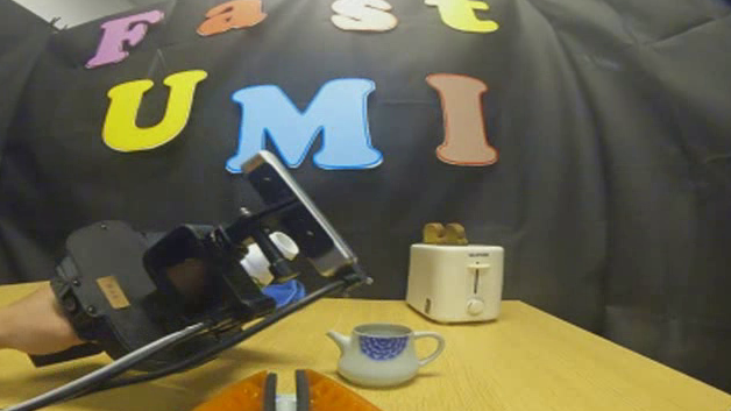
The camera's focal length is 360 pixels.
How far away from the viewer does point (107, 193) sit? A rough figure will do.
I'd say 30 in.
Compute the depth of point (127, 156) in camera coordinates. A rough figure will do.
Close to 32 in.
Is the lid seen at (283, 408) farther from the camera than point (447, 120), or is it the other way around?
Point (447, 120) is further away.
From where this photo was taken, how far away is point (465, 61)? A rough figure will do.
I'd say 37 in.
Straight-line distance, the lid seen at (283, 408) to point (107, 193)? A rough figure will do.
Straight line: 37 in.
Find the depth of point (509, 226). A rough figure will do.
I'd say 34 in.
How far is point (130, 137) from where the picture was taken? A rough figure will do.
About 32 in.
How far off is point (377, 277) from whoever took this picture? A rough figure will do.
The camera is 32 in from point (377, 277).
